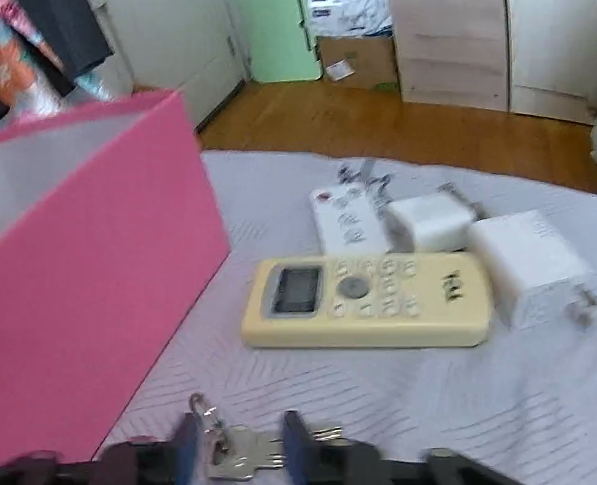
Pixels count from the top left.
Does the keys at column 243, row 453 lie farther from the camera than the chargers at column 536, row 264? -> No
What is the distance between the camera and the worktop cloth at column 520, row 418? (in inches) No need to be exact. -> About 7 inches
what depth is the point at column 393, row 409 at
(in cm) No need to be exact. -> About 18 centimetres
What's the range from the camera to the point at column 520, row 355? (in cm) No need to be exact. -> About 20 centimetres
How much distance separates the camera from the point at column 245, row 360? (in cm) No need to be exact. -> About 22 centimetres
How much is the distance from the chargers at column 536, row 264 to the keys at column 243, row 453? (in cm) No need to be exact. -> About 17 centimetres
